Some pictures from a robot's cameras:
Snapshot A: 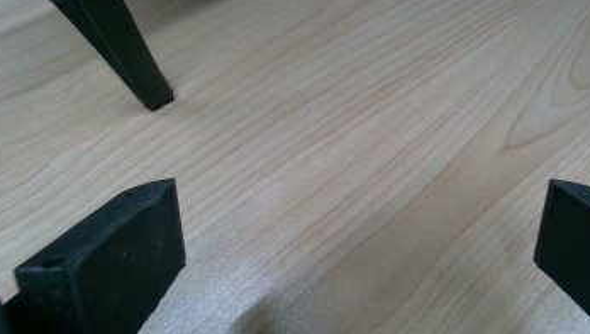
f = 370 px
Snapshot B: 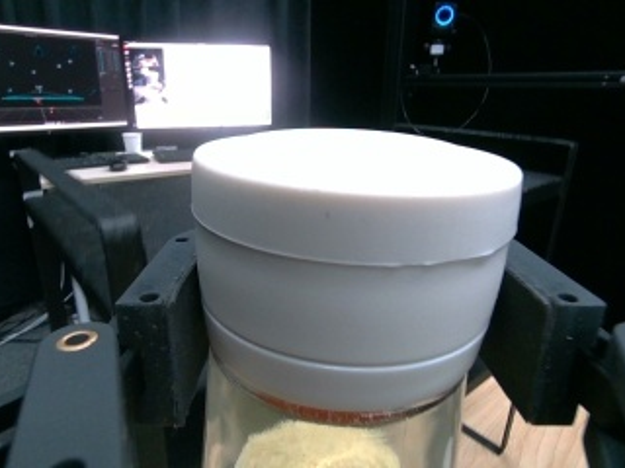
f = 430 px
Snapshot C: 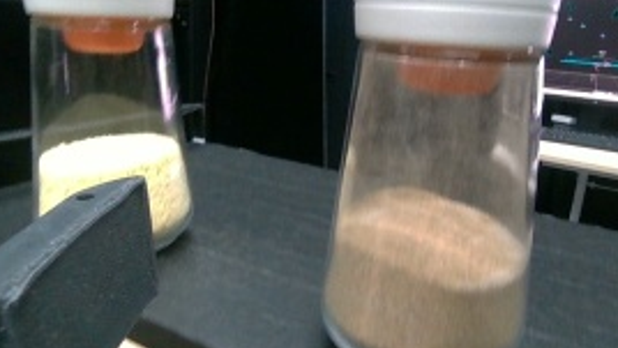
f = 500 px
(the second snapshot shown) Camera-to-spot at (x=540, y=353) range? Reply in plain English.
It's about 0.073 m away.
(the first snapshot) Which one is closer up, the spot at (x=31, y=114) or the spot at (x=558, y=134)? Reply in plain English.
The spot at (x=558, y=134) is closer.
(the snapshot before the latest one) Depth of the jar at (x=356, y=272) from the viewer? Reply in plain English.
About 0.058 m from the camera.
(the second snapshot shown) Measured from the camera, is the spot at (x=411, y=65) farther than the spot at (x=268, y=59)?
Nope
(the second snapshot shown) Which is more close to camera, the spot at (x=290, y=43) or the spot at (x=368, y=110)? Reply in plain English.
The spot at (x=368, y=110) is nearer the lens.
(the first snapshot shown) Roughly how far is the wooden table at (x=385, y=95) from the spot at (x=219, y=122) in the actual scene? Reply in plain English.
I'd say 0.111 m.
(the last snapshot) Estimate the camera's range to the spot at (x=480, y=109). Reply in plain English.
About 0.127 m.
